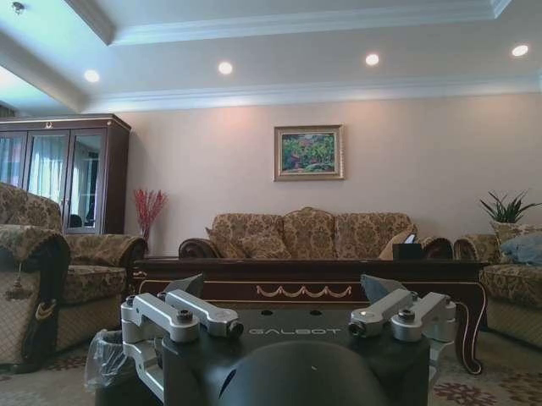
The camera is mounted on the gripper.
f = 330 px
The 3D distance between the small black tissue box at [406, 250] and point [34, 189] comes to 13 feet.
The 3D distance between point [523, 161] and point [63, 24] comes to 16 feet.
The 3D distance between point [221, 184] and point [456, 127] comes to 9 feet.
